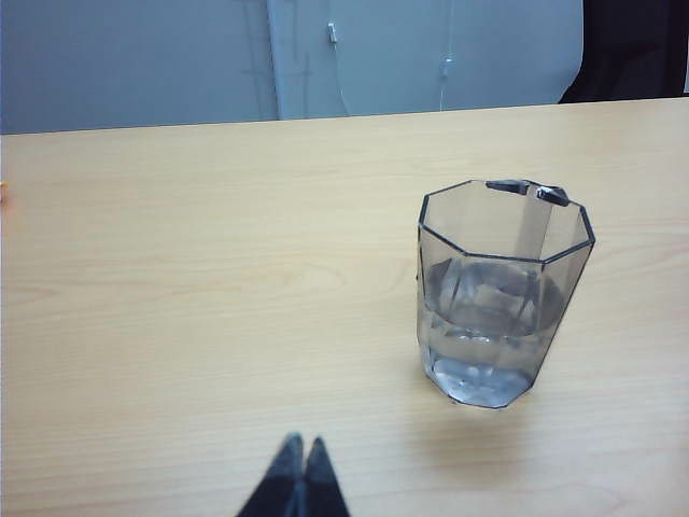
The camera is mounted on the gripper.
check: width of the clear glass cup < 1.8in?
no
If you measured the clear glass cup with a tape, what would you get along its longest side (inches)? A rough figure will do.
5in
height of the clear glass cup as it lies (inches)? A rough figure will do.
4in
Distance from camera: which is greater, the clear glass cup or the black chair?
the black chair
